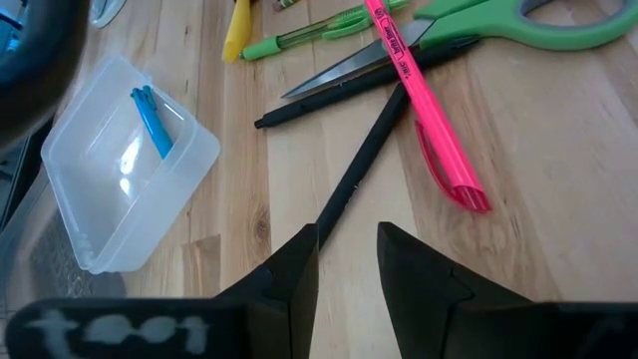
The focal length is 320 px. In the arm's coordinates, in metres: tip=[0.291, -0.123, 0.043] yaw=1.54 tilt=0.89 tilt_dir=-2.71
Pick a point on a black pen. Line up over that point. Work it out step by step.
Black pen: at (364, 159)
Going straight down, the gripper lands at: (397, 263)
Error right in the image ≈ -0.011 m
Error up in the image ≈ 0.055 m
Image right, in the arm's axes = (cos(yaw), sin(yaw)) = (cos(1.54), sin(1.54)) = (0.031, 1.000)
Image up, in the arm's axes = (-sin(yaw), cos(yaw)) = (-1.000, 0.031)
Move = error right × image right + error up × image up = -0.011 × (0.031, 1.000) + 0.055 × (-1.000, 0.031) = (-0.055, -0.009) m
Target = tip + move = (0.291, -0.123) + (-0.055, -0.009) = (0.236, -0.132) m
Length of the move = √((-0.055)² + (-0.009)²) = 0.056 m
Lined up before the move (within 0.02 m)? 0.056 ≥ 0.02, so no
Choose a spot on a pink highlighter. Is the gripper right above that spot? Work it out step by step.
Pink highlighter: at (424, 110)
Going straight down, the gripper lands at: (397, 263)
Error right in the image ≈ 0.025 m
Error up in the image ≈ 0.068 m
Image right, in the arm's axes = (cos(yaw), sin(yaw)) = (cos(1.54), sin(1.54)) = (0.031, 1.000)
Image up, in the arm's axes = (-sin(yaw), cos(yaw)) = (-1.000, 0.031)
Move = error right × image right + error up × image up = 0.025 × (0.031, 1.000) + 0.068 × (-1.000, 0.031) = (-0.067, 0.027) m
Target = tip + move = (0.291, -0.123) + (-0.067, 0.027) = (0.224, -0.096) m
Length of the move = √((-0.067)² + 0.027²) = 0.072 m
Lined up (within 0.02 m)? 0.072 ≥ 0.02, so no
